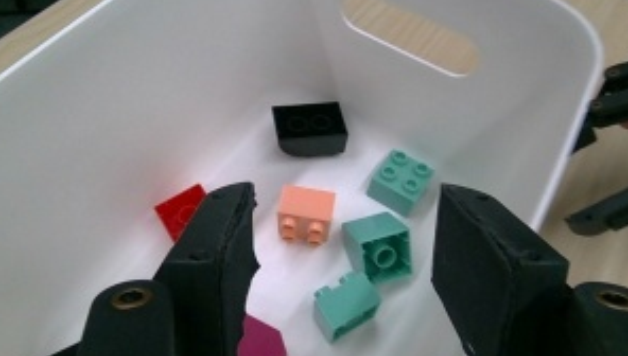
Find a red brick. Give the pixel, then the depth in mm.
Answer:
[179,208], 278 mm

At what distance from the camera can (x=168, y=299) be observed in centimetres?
6.8

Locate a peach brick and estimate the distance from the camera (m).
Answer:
[306, 210], 0.267 m

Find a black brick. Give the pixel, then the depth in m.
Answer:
(310,128), 0.312 m

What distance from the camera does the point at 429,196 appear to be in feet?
1.026

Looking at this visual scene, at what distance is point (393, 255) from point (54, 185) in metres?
0.180

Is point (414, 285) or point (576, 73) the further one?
point (414, 285)

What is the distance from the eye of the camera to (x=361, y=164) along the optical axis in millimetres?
326

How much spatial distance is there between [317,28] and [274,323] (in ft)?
0.592

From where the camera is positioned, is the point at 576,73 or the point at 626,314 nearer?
the point at 626,314

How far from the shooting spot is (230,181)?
0.311m

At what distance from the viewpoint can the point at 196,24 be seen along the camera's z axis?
9.42 inches

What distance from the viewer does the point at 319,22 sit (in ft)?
0.937

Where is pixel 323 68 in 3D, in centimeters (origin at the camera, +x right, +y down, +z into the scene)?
(0.6, -7.3, 31.2)

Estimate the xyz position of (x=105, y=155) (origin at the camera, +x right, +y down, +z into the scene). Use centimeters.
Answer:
(-10.4, -1.1, 22.8)

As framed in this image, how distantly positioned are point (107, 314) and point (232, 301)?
0.023 metres

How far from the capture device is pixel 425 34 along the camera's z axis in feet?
1.333

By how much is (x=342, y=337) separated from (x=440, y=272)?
0.177 meters

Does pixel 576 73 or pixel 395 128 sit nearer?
pixel 576 73

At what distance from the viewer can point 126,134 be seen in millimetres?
234
